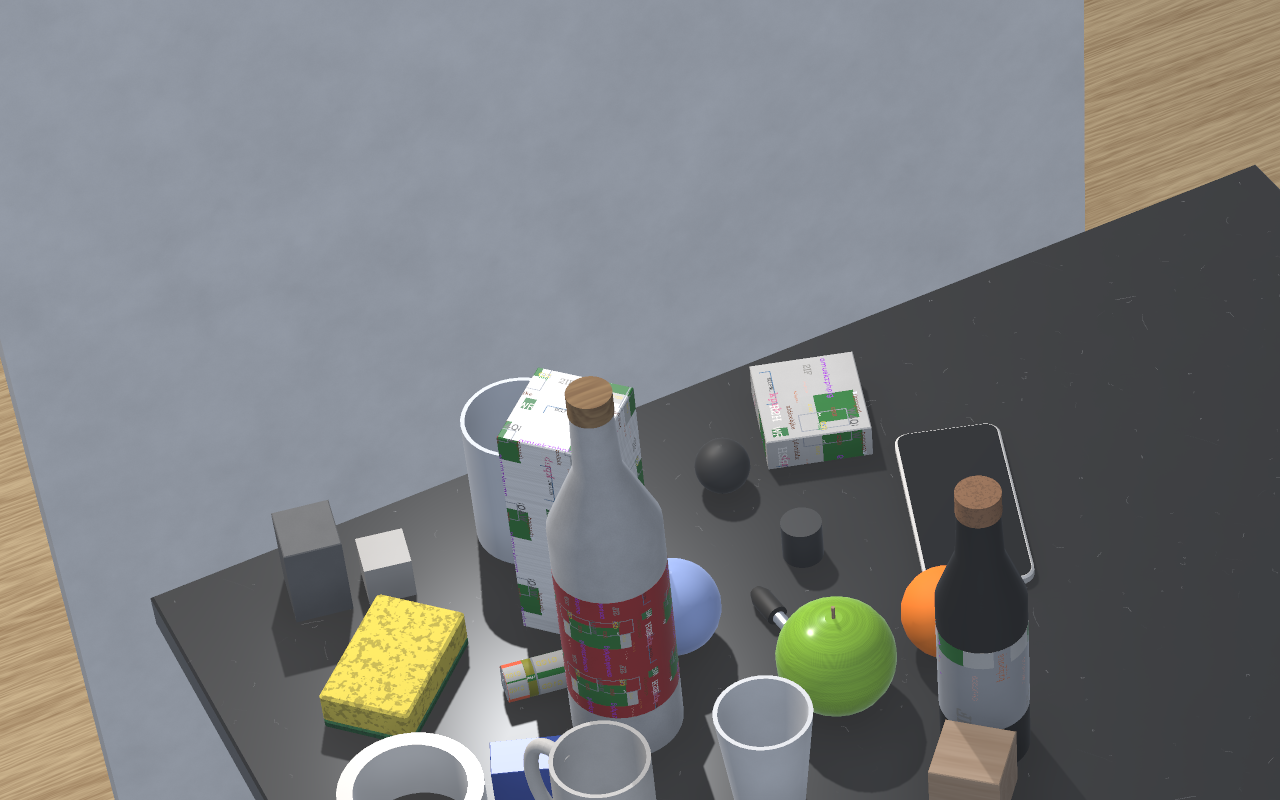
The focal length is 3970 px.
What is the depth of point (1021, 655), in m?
2.565
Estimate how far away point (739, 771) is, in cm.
256.2
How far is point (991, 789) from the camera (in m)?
2.559
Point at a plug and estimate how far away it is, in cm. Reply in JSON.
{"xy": [769, 606], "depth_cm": 273.1}
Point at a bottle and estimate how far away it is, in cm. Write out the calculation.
Location: (612, 580)
Opposite edges: (552, 571), (667, 559)
Apparent size = sqrt((667 - 552)**2 + (571 - 559)**2) = 116 px
True size ~ 7.4 cm
Depth = focal length * true size / apparent size = 3970 * 7.4 / 116 = 253.3 cm
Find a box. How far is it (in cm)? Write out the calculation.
Location: (811, 410)
Opposite edges: (757, 418), (864, 402)
Apparent size = sqrt((864 - 757)**2 + (418 - 402)**2) = 108 px
True size ~ 7.8 cm
Depth = focal length * true size / apparent size = 3970 * 7.8 / 108 = 286.7 cm
